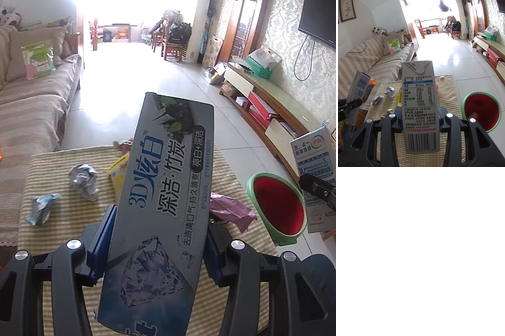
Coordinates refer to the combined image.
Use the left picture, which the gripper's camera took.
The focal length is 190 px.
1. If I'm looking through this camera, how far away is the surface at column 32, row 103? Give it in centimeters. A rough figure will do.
67 cm from the camera.
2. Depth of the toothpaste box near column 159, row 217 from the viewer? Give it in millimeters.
88 mm from the camera.
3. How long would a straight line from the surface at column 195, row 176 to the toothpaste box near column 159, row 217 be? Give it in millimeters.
I'd say 29 mm.
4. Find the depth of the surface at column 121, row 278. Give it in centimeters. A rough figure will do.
8 cm.
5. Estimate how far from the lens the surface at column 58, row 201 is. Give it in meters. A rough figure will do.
That's 0.34 m.
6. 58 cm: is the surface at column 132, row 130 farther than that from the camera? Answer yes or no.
yes
